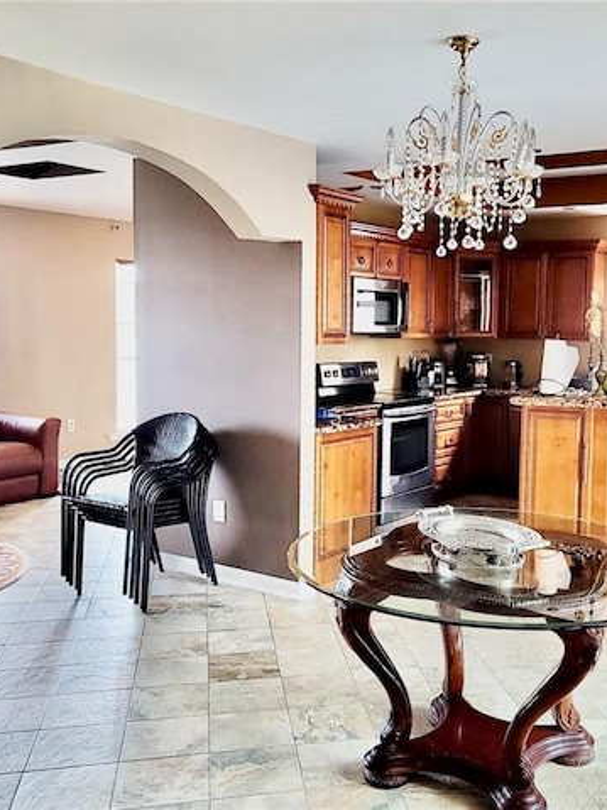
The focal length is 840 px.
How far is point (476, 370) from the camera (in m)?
7.703
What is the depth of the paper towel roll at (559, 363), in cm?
608.2
